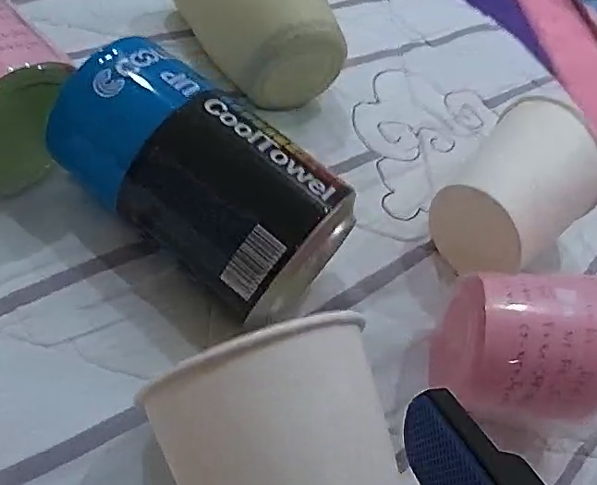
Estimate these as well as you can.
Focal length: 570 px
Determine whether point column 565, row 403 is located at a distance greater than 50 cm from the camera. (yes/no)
no
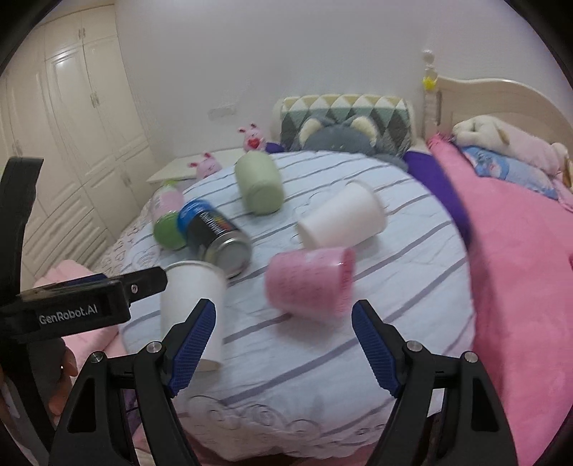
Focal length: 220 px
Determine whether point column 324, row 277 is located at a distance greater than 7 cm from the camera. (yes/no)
yes
